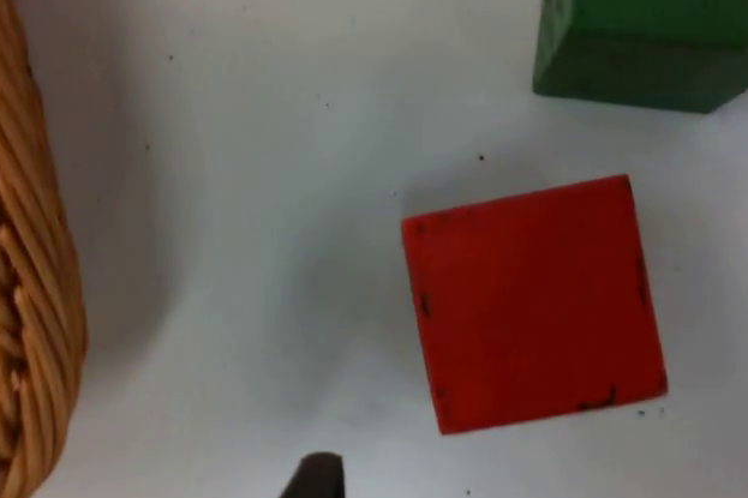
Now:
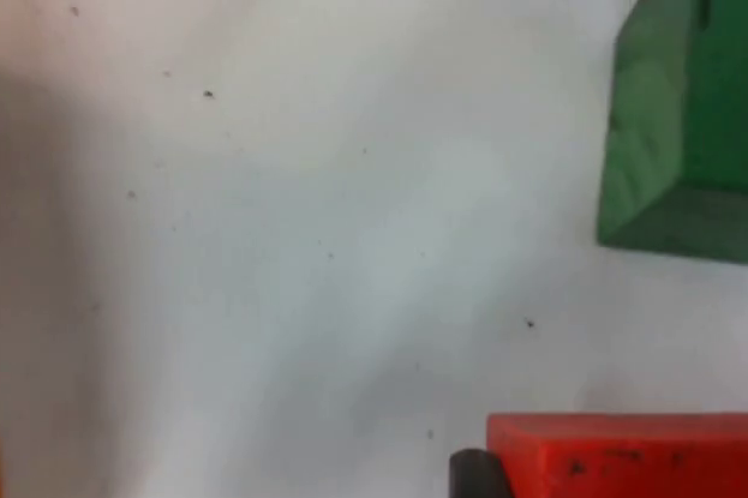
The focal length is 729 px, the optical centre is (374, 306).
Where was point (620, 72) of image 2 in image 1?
out of view
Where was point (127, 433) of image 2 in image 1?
[176, 244]
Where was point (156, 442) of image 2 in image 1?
[198, 250]
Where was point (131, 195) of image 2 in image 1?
[169, 57]
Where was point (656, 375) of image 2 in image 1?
hidden
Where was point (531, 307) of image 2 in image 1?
[481, 145]
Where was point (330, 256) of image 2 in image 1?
[326, 106]
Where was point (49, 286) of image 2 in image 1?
[110, 131]
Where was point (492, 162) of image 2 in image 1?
[453, 28]
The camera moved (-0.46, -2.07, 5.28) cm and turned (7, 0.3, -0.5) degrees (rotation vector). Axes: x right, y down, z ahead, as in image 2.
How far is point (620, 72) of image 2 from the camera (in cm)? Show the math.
Same point in image 1: out of view, so can't triangulate
Estimated depth ≈ 15.8 cm
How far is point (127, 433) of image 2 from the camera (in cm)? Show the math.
Same point in image 1: (176, 244)
Lens distortion: small
Without the rotation = (176, 244) rotated by (-7, -0.3, 0.5) degrees = (173, 331)
Disparity in y = 331 − 433 = -102 px
Pixels from centre = 331 − 306 = 25 px
Depth = (focal length × move down − pixels from centre × move ahead) ÷ disparity = (729 × (-2.07) − 25 × 5.28) ÷ (-102) = (-1509.03 − 132) ÷ (-102) = -1641.03 ÷ (-102) = 16.1 cm
